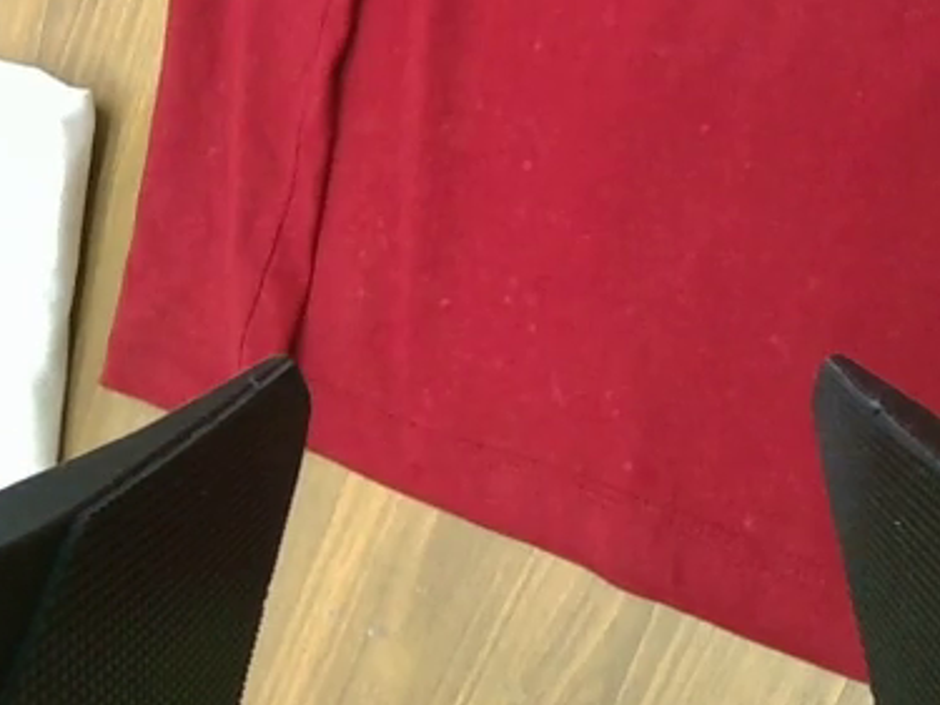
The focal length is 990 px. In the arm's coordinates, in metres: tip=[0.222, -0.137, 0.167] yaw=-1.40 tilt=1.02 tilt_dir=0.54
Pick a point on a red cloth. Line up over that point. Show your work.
Red cloth: pixel (675, 23)
Where the gripper would land: (840, 337)
Gap right in the image ≈ -0.049 m
Gap up in the image ≈ 0.096 m
Image right, in the arm's axes = (cos(yaw), sin(yaw)) = (cos(-1.40), sin(-1.40)) = (0.170, -0.985)
Image up, in the arm's axes = (-sin(yaw), cos(yaw)) = (0.985, 0.170)
Move = gap right × image right + gap up × image up = -0.049 × (0.170, -0.985) + 0.096 × (0.985, 0.170) = (0.086, 0.065) m
Target = tip + move = (0.222, -0.137) + (0.086, 0.065) = (0.308, -0.072) m
Length of the move = √(0.086² + 0.065²) = 0.108 m
Lined up already (within 0.02 m)? 0.108 ≥ 0.02, so no
